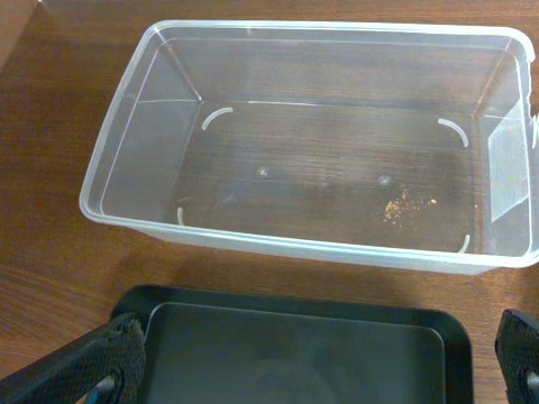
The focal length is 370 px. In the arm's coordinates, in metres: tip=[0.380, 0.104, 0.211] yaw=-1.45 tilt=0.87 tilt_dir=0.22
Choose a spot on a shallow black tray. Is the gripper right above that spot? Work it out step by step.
Shallow black tray: pixel (240, 348)
Going straight down, the gripper lands at: (353, 350)
Offset right in the image ≈ -0.093 m
Offset up in the image ≈ 0.000 m
Image right, in the arm's axes = (cos(yaw), sin(yaw)) = (cos(-1.45), sin(-1.45)) = (0.121, -0.993)
Image up, in the arm's axes = (-sin(yaw), cos(yaw)) = (0.993, 0.121)
Move = offset right * image right + offset up * image up = -0.093 * (0.121, -0.993) + 0.000 * (0.993, 0.121) = (-0.011, 0.092) m
Target = tip + move = (0.380, 0.104) + (-0.011, 0.092) = (0.369, 0.196) m
Distance to move = sqrt((-0.011)^2 + 0.092^2) = 0.093 m
Lined up (within 0.02 m)? 0.093 >= 0.02, so no
